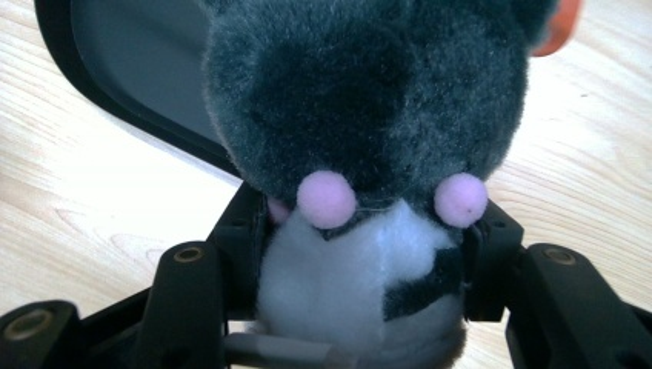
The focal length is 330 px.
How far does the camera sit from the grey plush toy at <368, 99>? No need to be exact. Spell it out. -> Six centimetres.
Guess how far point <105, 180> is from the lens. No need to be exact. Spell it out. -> Twenty-five centimetres.
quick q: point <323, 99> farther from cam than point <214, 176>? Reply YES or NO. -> NO.
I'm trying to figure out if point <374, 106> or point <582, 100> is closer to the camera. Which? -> Point <374, 106>.
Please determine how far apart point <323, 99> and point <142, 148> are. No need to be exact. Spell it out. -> Twenty-three centimetres.
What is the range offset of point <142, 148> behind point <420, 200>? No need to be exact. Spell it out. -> Eighteen centimetres.
